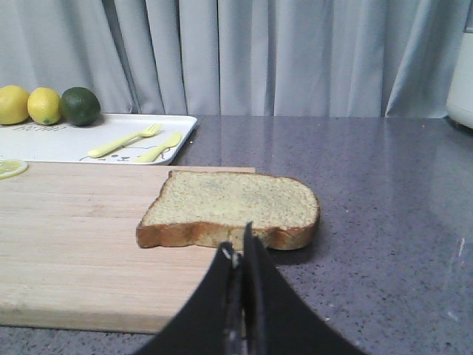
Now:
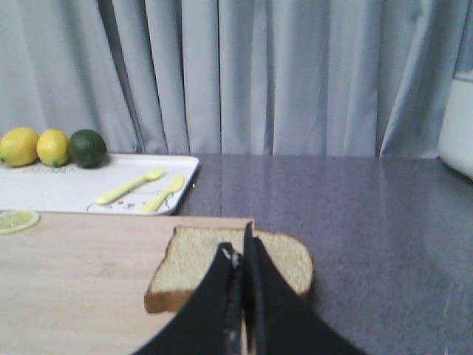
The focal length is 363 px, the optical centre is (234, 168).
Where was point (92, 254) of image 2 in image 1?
[82, 197]
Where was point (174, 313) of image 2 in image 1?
[168, 248]
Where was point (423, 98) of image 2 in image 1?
[431, 54]
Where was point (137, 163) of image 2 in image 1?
[132, 122]
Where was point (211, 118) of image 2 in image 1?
[210, 78]
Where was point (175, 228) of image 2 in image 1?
[170, 171]
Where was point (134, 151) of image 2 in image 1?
[130, 112]
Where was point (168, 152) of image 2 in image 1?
[165, 113]
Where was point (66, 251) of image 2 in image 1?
[54, 195]
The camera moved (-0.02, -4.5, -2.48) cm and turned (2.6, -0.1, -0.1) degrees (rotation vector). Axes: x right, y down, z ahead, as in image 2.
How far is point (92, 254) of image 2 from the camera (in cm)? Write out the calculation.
Same point in image 1: (82, 197)
Lens distortion: small
With the camera's turn undone = (82, 197) rotated by (-2.6, 0.1, 0.1) degrees = (82, 213)
Parallax in y = 213 - 254 = -41 px
Pixels from centre = 213 - 168 = 45 px
Depth = (focal length * move down - pixels from centre * move ahead) / parallax = (363 * (-4.5) - 45 * (-2.48)) / (-41) = (-1633.5 - (-111.6)) / (-41) = -1521.9 / (-41) = 37.1 cm
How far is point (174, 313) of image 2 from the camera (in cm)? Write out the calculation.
Same point in image 1: (168, 248)
Lens distortion: small
With the camera's turn undone = (168, 248) rotated by (-2.6, 0.1, 0.1) degrees = (168, 265)
Parallax in y = 265 - 313 = -48 px
Pixels from centre = 265 - 168 = 97 px
Depth = (focal length * move down - pixels from centre * move ahead) / parallax = (363 * (-4.5) - 97 * (-2.48)) / (-48) = (-1633.5 - (-240.56)) / (-48) = -1392.94 / (-48) = 29.0 cm
